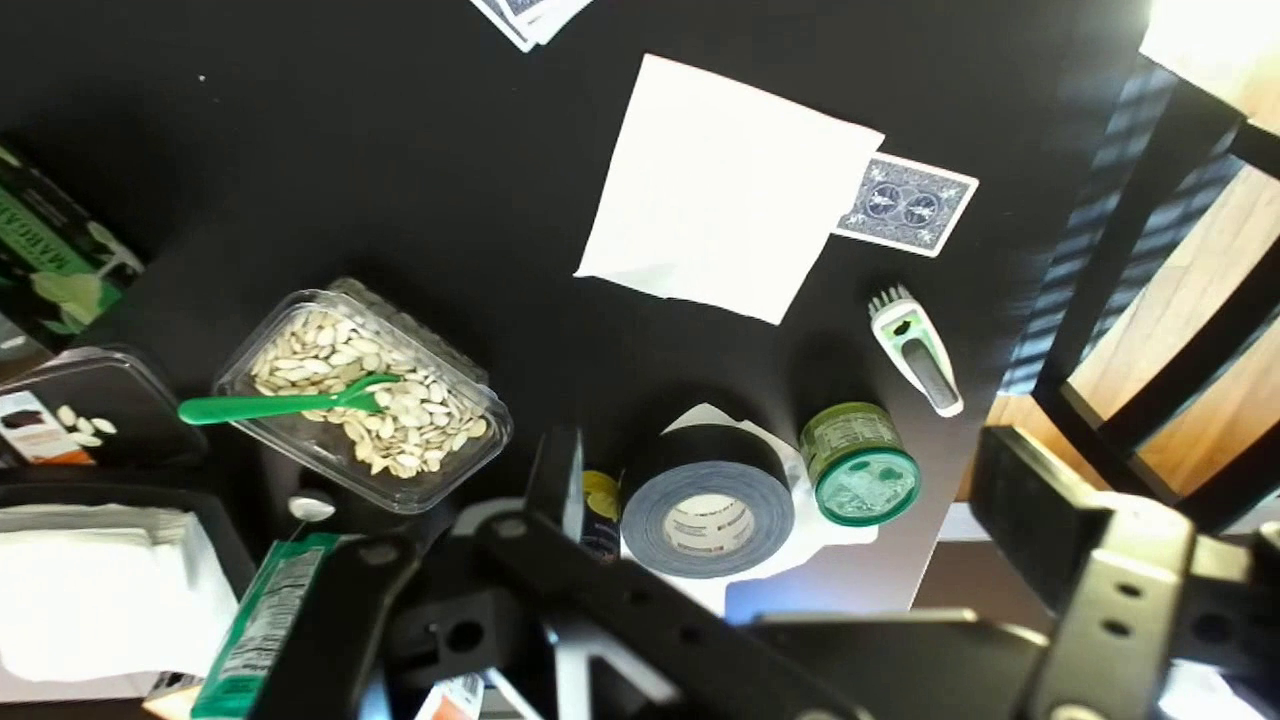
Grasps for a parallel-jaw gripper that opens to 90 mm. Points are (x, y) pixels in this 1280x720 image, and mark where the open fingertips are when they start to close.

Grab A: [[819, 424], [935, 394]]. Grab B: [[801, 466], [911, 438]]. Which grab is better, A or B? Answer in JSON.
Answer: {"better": "B", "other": "slips"}

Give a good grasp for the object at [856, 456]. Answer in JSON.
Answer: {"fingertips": [[803, 469], [913, 445]]}

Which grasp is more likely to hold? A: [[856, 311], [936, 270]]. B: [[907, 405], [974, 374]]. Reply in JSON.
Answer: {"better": "B", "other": "misses"}

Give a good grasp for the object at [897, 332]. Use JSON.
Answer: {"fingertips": [[878, 360], [957, 328]]}

